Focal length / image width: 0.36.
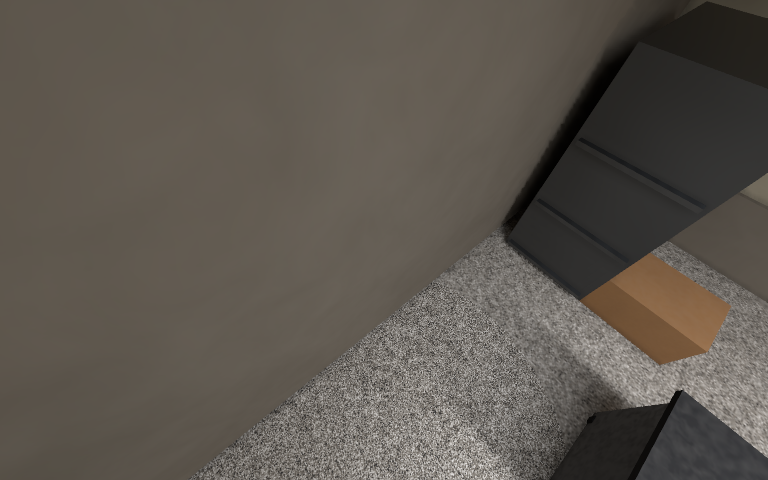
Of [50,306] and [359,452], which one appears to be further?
[359,452]

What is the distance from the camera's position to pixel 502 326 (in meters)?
2.132

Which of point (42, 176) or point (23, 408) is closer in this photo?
point (42, 176)

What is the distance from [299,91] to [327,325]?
44.89 inches

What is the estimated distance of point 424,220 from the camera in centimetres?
137.1

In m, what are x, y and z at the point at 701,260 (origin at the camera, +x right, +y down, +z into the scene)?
(2.694, 0.174, 2.506)

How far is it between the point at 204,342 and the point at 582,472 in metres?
1.846

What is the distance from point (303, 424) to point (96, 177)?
177.9 cm

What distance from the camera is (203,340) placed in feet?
2.826

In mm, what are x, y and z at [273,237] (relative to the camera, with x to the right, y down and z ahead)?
(-286, -6, 766)

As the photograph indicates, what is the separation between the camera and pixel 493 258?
2.455 metres

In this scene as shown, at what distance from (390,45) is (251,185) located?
0.409 meters

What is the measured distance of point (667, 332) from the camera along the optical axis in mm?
1855

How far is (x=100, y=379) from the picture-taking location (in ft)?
2.285

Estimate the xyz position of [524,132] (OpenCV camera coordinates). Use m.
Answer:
(0.700, -0.535, 1.471)

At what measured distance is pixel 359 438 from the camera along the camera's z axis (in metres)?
1.725

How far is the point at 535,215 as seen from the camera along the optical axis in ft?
7.110

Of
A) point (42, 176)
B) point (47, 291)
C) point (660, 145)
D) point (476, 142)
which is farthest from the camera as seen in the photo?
point (660, 145)

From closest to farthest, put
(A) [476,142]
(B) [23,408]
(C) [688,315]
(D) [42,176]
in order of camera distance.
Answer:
(D) [42,176], (B) [23,408], (A) [476,142], (C) [688,315]

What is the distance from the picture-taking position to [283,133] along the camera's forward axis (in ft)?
1.915

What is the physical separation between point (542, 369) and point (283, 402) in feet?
5.545

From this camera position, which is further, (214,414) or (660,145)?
(660,145)

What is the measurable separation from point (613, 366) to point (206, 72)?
264.1cm
